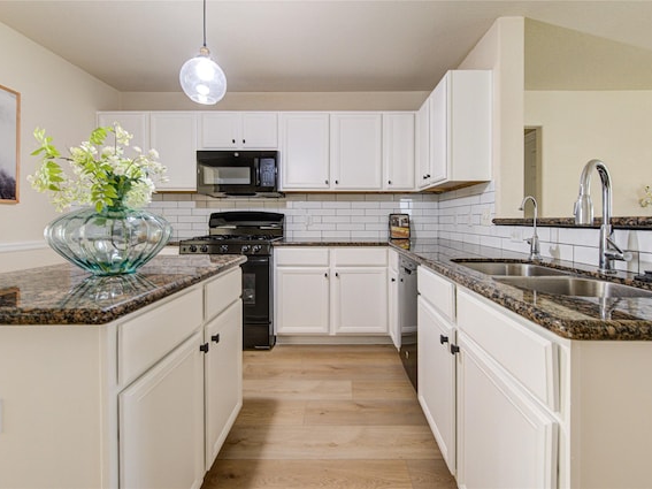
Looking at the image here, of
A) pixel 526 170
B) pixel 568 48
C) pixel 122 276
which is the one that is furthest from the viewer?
pixel 526 170

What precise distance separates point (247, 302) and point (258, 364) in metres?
0.57

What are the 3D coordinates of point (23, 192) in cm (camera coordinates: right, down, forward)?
(-226, -39, 276)

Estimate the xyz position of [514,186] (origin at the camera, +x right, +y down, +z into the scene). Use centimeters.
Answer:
(127, -39, 255)

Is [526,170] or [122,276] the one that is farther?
[526,170]

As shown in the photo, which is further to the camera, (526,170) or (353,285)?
(526,170)

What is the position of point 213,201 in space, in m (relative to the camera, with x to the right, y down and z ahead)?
(-1.18, -0.45, 3.90)

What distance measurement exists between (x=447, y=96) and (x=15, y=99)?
3100 millimetres

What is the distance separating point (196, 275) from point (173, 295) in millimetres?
155

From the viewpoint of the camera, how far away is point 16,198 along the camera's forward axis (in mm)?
2692

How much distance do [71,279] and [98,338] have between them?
526 mm

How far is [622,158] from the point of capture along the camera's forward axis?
13.1 feet

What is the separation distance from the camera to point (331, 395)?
2.40 m

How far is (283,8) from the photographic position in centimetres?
239

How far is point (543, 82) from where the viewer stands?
3.77 meters

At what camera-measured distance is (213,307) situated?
5.09ft

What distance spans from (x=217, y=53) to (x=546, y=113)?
340 centimetres

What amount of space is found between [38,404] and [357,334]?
9.00 ft

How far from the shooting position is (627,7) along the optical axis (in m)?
2.42

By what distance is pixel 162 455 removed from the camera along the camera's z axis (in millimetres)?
1086

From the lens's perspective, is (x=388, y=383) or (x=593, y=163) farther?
(x=388, y=383)

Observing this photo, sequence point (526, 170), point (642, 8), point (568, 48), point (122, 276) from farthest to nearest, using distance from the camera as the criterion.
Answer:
point (526, 170) > point (568, 48) > point (642, 8) > point (122, 276)

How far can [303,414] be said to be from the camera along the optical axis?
2162 mm
